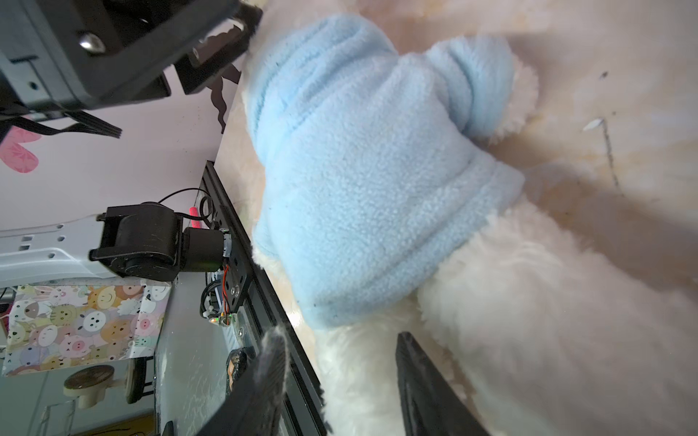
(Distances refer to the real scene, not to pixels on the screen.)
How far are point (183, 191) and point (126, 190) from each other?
109 millimetres

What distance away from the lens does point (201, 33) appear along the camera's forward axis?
0.373ft

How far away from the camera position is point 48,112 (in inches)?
4.42

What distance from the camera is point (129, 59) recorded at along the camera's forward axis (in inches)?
4.23

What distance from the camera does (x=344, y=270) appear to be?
0.088 m

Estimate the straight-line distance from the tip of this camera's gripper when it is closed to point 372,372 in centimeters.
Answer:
2.2

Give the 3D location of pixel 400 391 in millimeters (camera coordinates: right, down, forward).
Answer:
(23, 64, 90)

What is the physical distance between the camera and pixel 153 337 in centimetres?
67.3

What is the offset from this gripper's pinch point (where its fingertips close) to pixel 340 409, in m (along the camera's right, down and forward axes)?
(0.002, 0.031, 0.010)

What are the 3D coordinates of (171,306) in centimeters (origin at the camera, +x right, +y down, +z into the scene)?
(-43.8, 24.5, 64.2)

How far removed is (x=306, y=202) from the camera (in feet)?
0.308

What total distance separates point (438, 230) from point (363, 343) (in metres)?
0.056

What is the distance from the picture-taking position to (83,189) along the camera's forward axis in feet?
1.698

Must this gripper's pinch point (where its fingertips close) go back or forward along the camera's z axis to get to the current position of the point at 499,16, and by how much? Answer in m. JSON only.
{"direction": "forward", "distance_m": 0.052}

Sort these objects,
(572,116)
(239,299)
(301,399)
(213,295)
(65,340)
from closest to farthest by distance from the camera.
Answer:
(572,116) → (301,399) → (239,299) → (213,295) → (65,340)

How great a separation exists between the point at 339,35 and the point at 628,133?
12.9cm

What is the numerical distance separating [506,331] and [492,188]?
1.73 inches

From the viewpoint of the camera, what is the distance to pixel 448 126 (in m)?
0.092

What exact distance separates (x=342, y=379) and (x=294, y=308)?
0.526 feet

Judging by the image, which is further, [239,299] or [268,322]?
[239,299]

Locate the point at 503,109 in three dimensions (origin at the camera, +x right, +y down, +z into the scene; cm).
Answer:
(7.5, -4.1, 11.1)

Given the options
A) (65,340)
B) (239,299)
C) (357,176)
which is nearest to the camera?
(357,176)

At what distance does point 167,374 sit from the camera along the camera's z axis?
0.570 metres

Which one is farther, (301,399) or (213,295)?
(213,295)

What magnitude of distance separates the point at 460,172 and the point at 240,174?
41.3 cm

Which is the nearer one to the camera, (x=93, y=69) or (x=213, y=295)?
(x=93, y=69)

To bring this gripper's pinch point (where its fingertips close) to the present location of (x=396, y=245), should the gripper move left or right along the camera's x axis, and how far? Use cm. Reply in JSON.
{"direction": "right", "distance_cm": 2.1}
